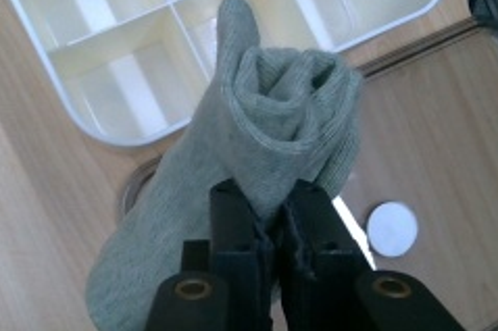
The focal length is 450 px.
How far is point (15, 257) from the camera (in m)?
0.25
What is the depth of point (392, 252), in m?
0.29
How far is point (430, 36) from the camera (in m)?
0.31
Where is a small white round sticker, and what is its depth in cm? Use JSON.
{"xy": [392, 225], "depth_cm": 29.6}
